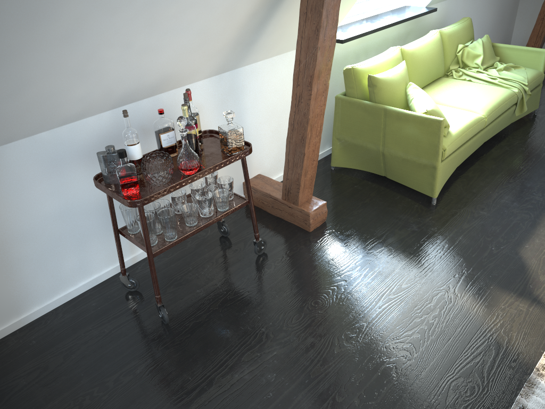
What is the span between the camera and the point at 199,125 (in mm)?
2544

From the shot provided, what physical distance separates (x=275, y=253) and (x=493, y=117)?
205 cm

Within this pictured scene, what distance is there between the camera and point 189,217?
95.5 inches

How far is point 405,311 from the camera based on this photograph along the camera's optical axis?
7.94 ft

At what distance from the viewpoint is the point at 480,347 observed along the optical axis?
2.20m

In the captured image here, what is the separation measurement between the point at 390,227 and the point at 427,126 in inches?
27.4

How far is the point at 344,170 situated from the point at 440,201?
0.80 metres

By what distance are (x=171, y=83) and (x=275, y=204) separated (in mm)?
1056

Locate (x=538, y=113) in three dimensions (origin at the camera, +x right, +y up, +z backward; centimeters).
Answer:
(256, 88, -453)

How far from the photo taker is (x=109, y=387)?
2.12 m

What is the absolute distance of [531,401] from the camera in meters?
1.94

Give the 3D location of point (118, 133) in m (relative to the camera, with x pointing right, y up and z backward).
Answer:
(-0.82, 0.38, -2.51)

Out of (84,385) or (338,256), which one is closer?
(84,385)

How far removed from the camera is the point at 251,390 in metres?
2.07

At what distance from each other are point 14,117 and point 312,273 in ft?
5.52

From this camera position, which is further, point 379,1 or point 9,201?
point 379,1

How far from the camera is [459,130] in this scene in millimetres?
3254

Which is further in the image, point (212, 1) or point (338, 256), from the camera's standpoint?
point (338, 256)

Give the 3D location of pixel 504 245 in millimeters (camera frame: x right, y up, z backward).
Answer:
(1394, -245, -2839)

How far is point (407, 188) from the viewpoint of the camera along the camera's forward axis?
347 cm

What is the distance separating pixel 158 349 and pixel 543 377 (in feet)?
5.71

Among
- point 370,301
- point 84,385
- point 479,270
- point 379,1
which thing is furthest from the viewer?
point 379,1

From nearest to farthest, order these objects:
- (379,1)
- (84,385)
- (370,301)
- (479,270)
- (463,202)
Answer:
(84,385) < (370,301) < (479,270) < (463,202) < (379,1)
